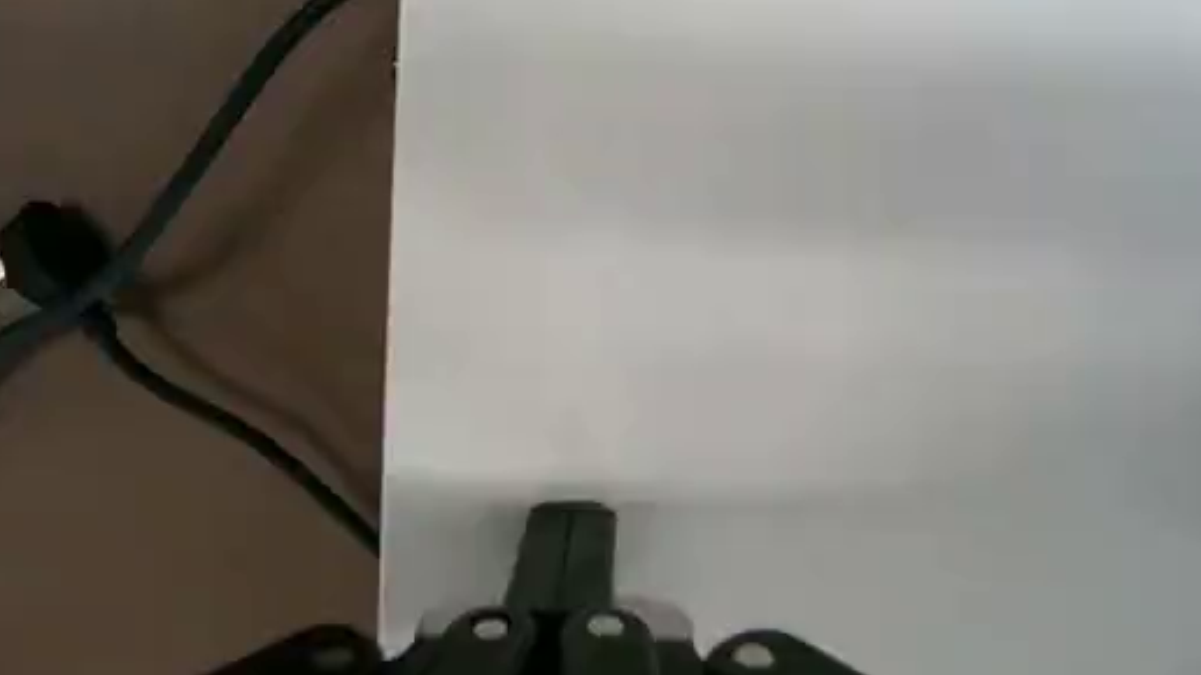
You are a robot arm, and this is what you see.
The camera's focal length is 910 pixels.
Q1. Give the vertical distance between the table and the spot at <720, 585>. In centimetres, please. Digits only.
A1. 20.8

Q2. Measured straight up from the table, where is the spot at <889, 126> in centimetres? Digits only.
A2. 20.7

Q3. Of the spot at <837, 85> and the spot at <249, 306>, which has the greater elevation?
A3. spot at <837, 85>

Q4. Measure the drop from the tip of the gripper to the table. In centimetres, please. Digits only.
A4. 20.9

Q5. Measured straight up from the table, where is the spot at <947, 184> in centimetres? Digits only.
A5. 20.6

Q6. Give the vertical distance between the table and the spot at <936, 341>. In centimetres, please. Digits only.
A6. 20.7

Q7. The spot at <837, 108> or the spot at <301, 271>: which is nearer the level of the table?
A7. spot at <301, 271>

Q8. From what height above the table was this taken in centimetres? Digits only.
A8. 34.5

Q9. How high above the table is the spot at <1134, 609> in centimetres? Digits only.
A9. 20.4

